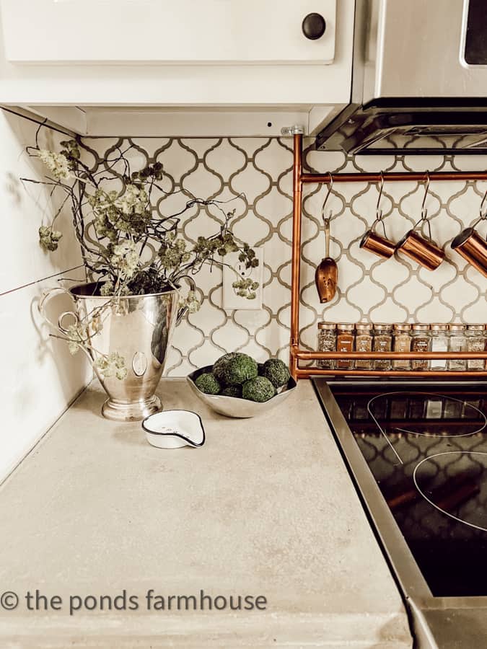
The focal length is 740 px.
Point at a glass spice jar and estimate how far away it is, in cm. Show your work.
Position in the image: (327, 343)
Opposite edges: (326, 368), (327, 322)
Apparent span = √((327 − 326)² + (368 − 322)²) = 46 px
Actual span ≈ 8.8 cm
Depth = focal length × actual span / apparent span = 740 × 8.8 / 46 = 141.6 cm
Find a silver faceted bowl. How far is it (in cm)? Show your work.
Position in the image: (237, 402)
Opposite edges: (195, 394), (281, 402)
Apparent span = √((281 − 195)² + (402 − 394)²) = 86 px
Actual span ≈ 14.4 cm
Depth = focal length × actual span / apparent span = 740 × 14.4 / 86 = 123.9 cm
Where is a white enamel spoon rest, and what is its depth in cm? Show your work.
Position in the image: (174, 429)
Opposite edges: (142, 427), (204, 430)
Apparent span = √((204 − 142)² + (430 − 427)²) = 62 px
Actual span ≈ 10.0 cm
Depth = focal length × actual span / apparent span = 740 × 10.0 / 62 = 119.4 cm
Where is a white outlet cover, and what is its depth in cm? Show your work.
Position in the image: (242, 274)
Opposite edges: (239, 308), (253, 248)
Apparent span = √((253 − 239)² + (308 − 248)²) = 62 px
Actual span ≈ 11.6 cm
Depth = focal length × actual span / apparent span = 740 × 11.6 / 62 = 138.5 cm
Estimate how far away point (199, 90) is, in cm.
105.4
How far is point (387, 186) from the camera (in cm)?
136.9
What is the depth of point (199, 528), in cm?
98.0
